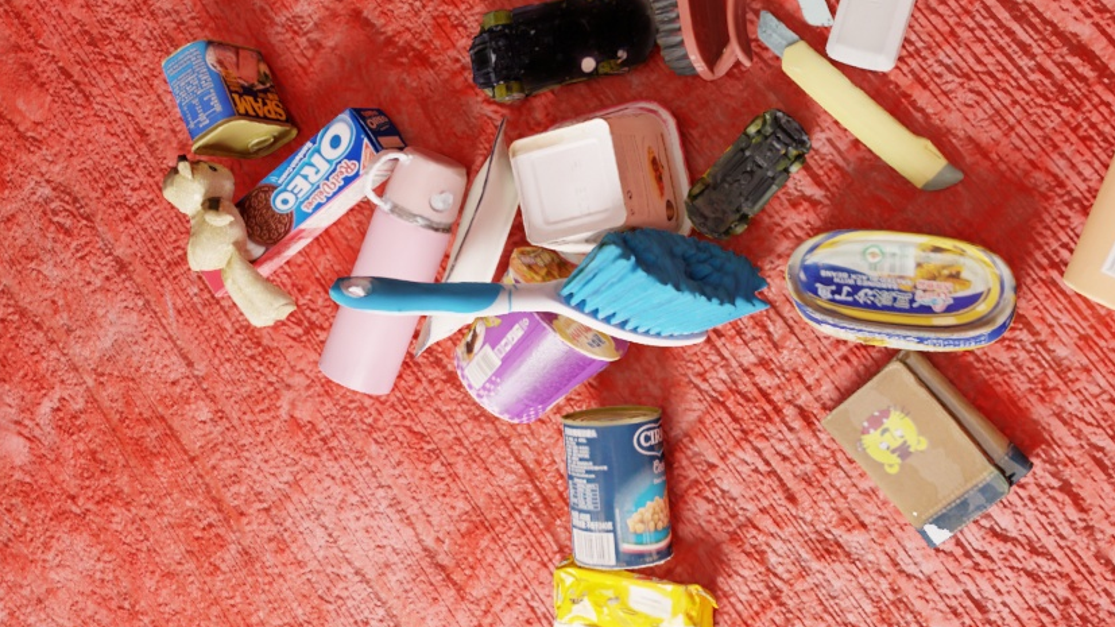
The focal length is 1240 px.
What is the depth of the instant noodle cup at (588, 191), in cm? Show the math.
Edge pixels: (518, 202), (684, 159)
Real size parallel to the image plane ≈ 12.5 cm
Size in pixels = √((684 − 518)² + (202 − 159)²) = 171 px
Depth = focal length × real size / size in pixels = 1240 × 12.5 / 171 = 90.6 cm
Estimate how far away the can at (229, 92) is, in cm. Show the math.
Edge pixels: (207, 40), (251, 158)
Real size parallel to the image plane ≈ 10.7 cm
Size in pixels = √((251 − 207)² + (158 − 40)²) = 126 px
Depth = focal length × real size / size in pixels = 1240 × 10.7 / 126 = 105.3 cm
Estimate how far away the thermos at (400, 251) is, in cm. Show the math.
Edge pixels: (426, 151), (354, 390)
Real size parallel to the image plane ≈ 20.1 cm
Size in pixels = √((426 − 354)² + (390 − 151)²) = 250 px
Depth = focal length × real size / size in pixels = 1240 × 20.1 / 250 = 99.7 cm
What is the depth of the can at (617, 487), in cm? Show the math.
Edge pixels: (611, 407), (624, 568)
Real size parallel to the image plane ≈ 12.1 cm
Size in pixels = √((624 − 611)² + (568 − 407)²) = 162 px
Depth = focal length × real size / size in pixels = 1240 × 12.1 / 162 = 92.6 cm
